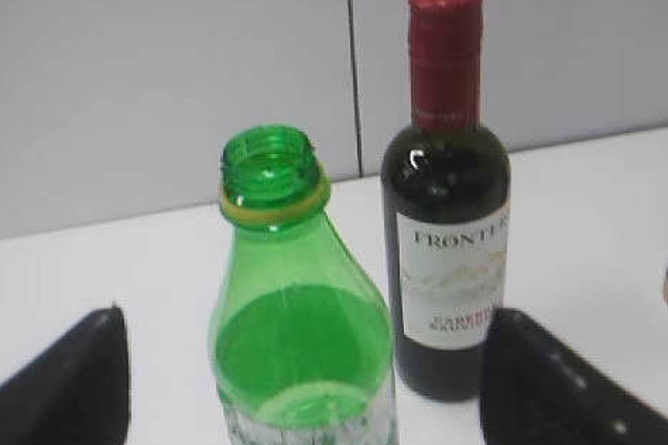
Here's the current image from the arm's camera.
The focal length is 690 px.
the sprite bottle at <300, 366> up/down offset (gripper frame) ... 2.3 in down
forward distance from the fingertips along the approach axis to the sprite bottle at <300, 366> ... 3.1 in
